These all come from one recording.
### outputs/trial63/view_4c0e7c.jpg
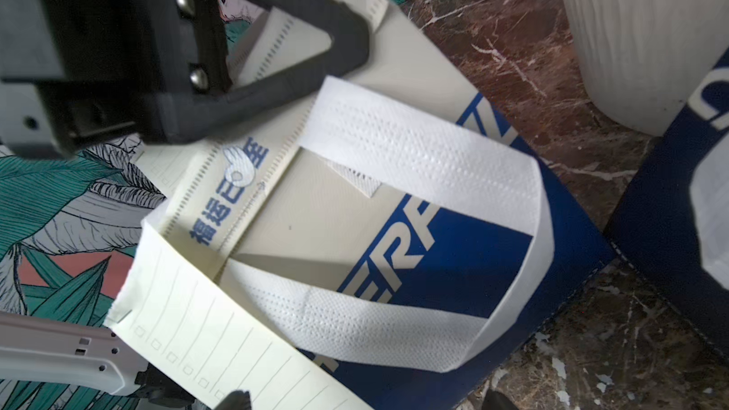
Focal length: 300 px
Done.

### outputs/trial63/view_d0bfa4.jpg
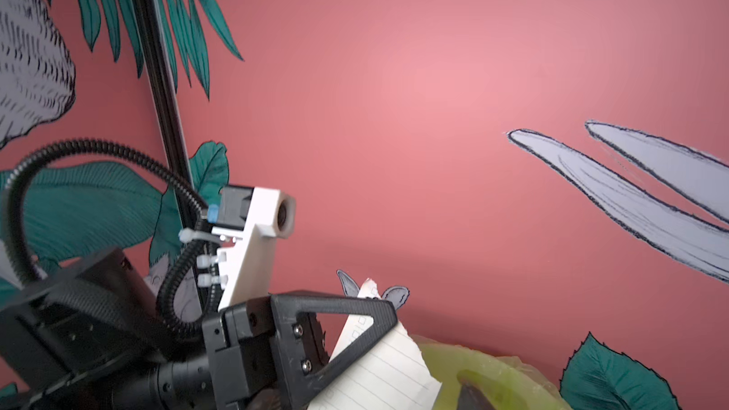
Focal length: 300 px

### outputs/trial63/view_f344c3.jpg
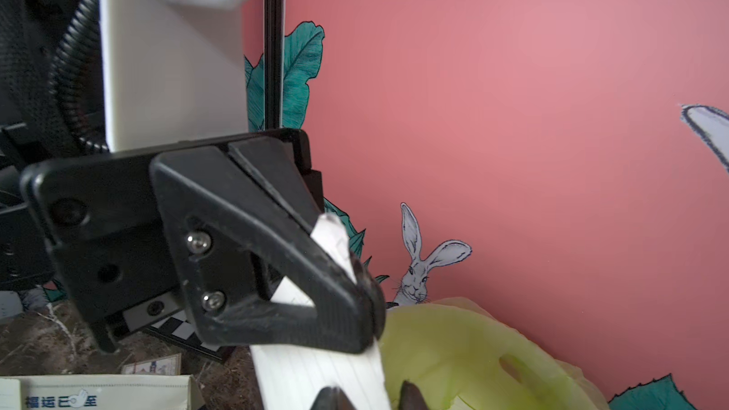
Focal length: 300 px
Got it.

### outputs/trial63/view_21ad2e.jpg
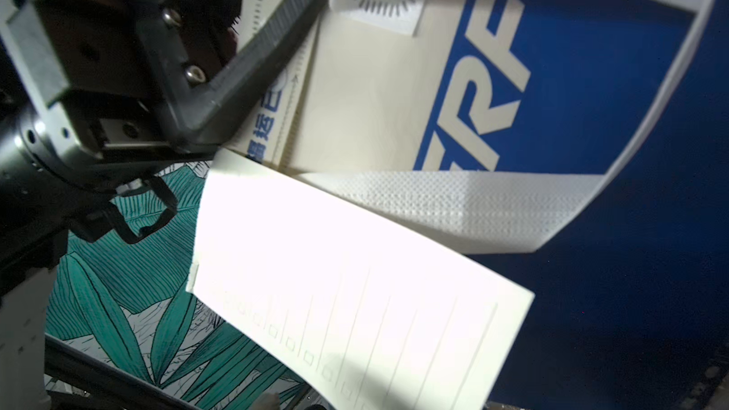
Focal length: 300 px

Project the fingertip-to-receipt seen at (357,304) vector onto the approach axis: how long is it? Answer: 17 mm.
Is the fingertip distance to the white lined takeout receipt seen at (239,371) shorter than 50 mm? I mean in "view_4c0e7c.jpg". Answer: No.
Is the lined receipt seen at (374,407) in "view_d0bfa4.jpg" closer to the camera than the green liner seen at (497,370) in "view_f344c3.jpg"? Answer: Yes.
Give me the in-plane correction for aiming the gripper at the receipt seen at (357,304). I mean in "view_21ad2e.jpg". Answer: Left 3 mm, up 21 mm.
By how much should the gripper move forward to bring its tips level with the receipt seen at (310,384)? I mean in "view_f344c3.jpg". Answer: 7 mm.
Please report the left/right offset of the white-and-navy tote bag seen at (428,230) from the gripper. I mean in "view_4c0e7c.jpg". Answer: Right 30 mm.
